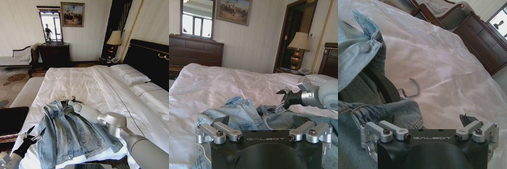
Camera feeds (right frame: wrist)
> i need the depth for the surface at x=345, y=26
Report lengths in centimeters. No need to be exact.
25
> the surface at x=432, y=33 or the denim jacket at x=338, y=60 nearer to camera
denim jacket at x=338, y=60
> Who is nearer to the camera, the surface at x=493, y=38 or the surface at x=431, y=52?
surface at x=431, y=52
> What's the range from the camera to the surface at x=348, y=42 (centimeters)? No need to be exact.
21
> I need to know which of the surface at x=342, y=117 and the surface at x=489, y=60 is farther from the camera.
surface at x=489, y=60
